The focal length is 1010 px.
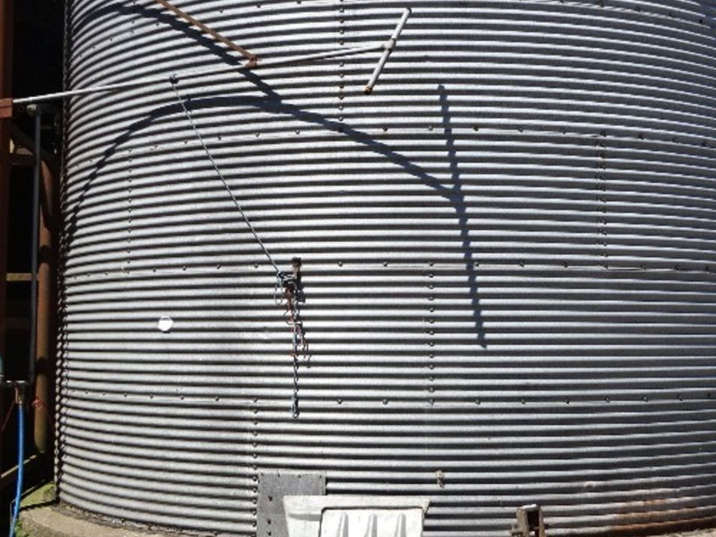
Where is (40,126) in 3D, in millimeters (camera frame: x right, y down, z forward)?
(-3253, -1466, 10629)

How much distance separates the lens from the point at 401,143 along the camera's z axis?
25.8 feet

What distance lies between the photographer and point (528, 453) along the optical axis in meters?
7.73

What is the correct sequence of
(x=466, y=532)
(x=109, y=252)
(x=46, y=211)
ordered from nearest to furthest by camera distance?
1. (x=466, y=532)
2. (x=109, y=252)
3. (x=46, y=211)

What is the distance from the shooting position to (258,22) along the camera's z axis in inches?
329

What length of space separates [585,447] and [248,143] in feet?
11.9

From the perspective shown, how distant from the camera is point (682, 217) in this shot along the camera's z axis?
27.4 feet

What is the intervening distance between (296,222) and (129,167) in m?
1.92

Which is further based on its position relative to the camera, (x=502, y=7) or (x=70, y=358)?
(x=70, y=358)

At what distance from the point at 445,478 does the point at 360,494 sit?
65 centimetres

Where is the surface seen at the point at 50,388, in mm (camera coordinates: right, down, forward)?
(-3295, 1289, 11145)

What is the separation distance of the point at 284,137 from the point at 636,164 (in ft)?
9.50

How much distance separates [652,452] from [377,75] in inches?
148

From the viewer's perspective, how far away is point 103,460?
29.7 ft

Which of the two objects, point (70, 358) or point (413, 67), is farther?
point (70, 358)

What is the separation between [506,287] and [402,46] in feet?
6.82

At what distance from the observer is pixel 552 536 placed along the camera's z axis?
7.72 metres

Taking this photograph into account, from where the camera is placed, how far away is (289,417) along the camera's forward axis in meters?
7.94

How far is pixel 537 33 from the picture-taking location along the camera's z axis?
803 centimetres

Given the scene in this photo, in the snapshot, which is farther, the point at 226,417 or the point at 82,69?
the point at 82,69

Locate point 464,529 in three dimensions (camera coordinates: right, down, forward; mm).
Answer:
(809, 1976, 7641)

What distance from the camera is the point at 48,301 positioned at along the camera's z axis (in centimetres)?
1076

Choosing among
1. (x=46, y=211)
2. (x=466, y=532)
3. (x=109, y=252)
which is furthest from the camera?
(x=46, y=211)
